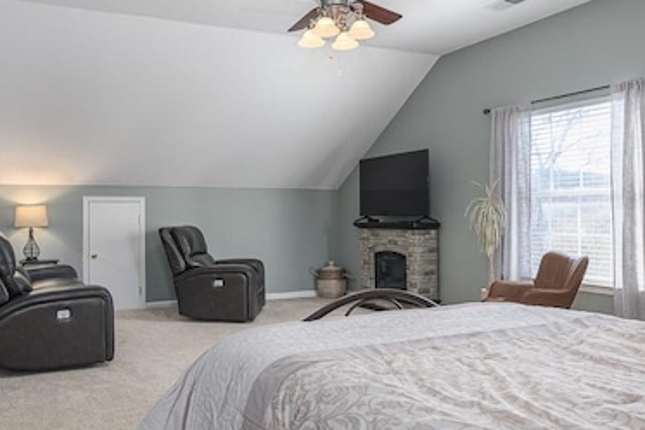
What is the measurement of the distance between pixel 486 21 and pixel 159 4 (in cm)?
301

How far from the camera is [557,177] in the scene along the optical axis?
5600 mm

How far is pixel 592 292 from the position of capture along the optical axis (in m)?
5.29

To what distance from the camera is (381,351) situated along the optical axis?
64.8 inches

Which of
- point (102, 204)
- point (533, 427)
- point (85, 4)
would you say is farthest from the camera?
point (102, 204)

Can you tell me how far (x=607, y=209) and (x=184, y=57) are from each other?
4.03m

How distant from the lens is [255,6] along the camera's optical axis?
4.91m

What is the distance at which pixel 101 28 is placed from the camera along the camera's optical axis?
498 centimetres

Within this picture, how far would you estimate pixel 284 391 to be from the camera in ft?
4.57

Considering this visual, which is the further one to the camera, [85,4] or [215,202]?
[215,202]

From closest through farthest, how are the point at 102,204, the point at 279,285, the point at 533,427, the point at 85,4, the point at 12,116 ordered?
the point at 533,427 → the point at 85,4 → the point at 12,116 → the point at 102,204 → the point at 279,285

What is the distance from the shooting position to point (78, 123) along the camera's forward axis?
230 inches

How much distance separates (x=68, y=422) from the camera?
10.1 feet

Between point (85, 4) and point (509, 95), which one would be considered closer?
point (85, 4)

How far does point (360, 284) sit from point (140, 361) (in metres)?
3.93

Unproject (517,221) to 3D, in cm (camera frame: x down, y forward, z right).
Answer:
(7, 585, 182)

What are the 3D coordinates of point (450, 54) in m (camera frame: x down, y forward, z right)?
(-1.80, 6.73, 1.39)

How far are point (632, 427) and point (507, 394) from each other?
245 mm

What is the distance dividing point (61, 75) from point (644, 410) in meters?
5.38

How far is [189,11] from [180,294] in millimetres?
2918

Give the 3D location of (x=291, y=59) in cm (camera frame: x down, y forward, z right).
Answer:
(-164, 609, -35)

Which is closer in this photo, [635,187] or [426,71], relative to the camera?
[635,187]

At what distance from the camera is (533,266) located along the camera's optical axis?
584cm
